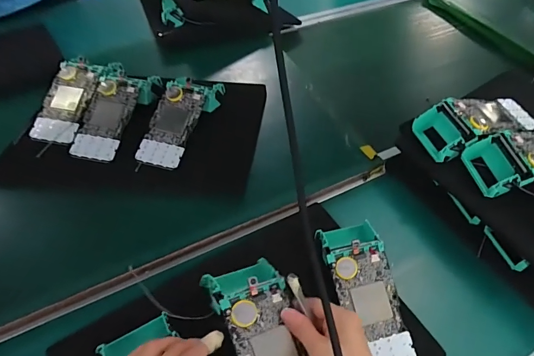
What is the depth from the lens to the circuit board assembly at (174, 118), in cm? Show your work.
Opposite edges: (198, 84), (160, 167)
True span across the view ≈ 13.8 cm
Apparent span = √((198 − 160)² + (167 − 84)²) = 91 px
Focal length ≈ 370 px
Depth = focal length × true span / apparent span = 370 × 13.8 / 91 = 56.1 cm
